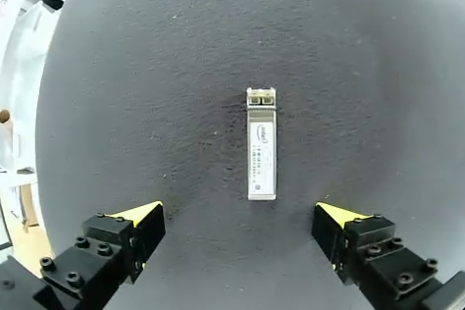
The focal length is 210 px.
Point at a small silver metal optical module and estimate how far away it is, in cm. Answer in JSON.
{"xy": [261, 143], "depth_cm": 10.0}
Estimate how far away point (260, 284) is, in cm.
10.3
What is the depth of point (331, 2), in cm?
10.8
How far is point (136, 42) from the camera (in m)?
0.116
